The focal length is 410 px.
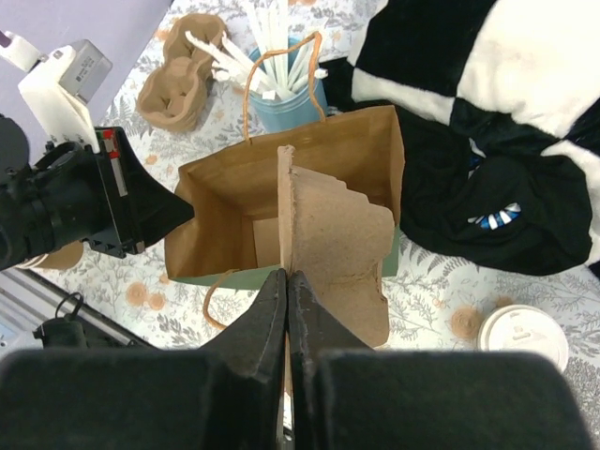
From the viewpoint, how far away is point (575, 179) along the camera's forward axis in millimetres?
456

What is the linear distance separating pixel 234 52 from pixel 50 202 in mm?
328

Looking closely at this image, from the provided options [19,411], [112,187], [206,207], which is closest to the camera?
[19,411]

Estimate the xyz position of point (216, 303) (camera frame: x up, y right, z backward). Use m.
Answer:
(-0.121, -0.131, -0.624)

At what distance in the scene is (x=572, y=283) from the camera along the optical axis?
537 millimetres

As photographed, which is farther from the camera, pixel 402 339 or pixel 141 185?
pixel 402 339

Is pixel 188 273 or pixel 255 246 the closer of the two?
pixel 188 273

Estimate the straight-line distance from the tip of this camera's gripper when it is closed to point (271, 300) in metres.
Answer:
0.038

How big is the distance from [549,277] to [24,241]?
58.9 cm

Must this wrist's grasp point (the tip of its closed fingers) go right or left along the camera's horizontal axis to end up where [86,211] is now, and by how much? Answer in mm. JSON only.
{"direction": "left", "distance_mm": 148}

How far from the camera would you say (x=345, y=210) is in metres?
0.168

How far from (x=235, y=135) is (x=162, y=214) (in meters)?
0.374

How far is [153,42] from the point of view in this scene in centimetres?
80.4

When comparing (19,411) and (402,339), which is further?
(402,339)

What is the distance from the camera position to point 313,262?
0.531 ft

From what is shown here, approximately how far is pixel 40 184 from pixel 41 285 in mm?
535

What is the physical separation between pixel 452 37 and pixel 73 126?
0.418 metres

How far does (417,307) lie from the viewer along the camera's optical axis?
56.7 cm

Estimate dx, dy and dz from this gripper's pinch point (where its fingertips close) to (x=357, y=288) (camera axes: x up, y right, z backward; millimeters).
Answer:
(-9, 30, -35)

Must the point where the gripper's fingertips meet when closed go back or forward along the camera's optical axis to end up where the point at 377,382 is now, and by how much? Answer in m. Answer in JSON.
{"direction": "back", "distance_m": 0.117}

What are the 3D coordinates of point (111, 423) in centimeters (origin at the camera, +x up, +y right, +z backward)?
(-1.5, -1.4, -3.0)

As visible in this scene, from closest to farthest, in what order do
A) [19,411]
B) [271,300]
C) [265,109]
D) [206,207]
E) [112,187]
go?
[19,411], [271,300], [112,187], [206,207], [265,109]

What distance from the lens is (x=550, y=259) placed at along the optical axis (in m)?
0.512

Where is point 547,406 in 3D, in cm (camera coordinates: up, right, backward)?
(-1.4, 1.9, -3.1)

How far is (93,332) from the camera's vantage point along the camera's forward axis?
2.096 ft

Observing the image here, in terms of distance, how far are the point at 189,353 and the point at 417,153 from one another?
576 millimetres

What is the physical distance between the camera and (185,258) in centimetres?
38.8
